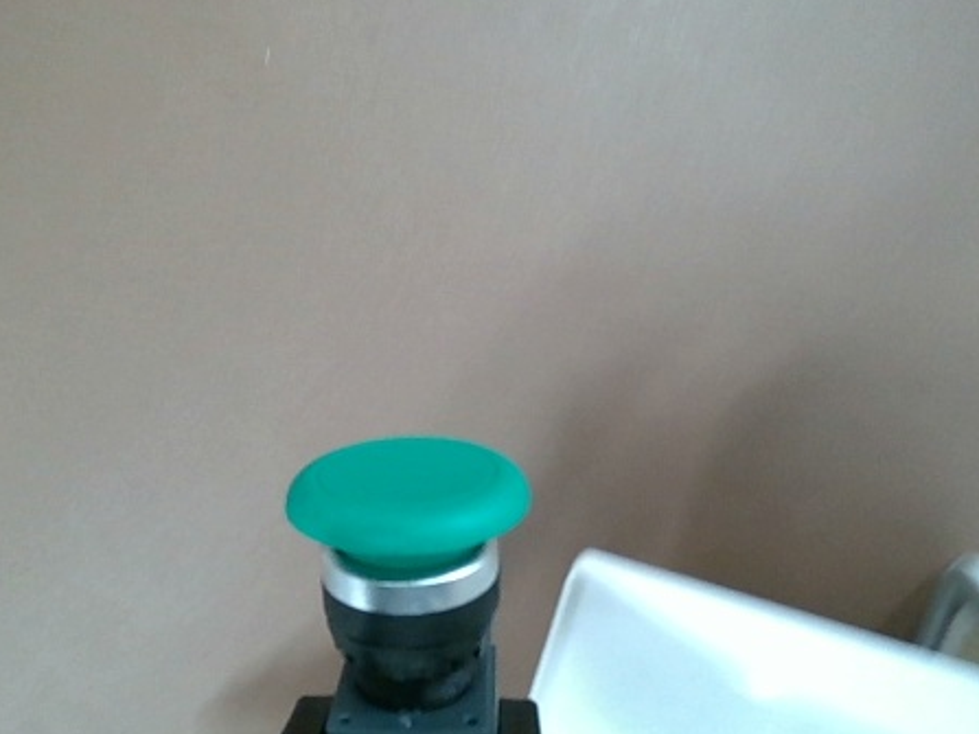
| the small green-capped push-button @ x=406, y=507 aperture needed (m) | 0.038 |
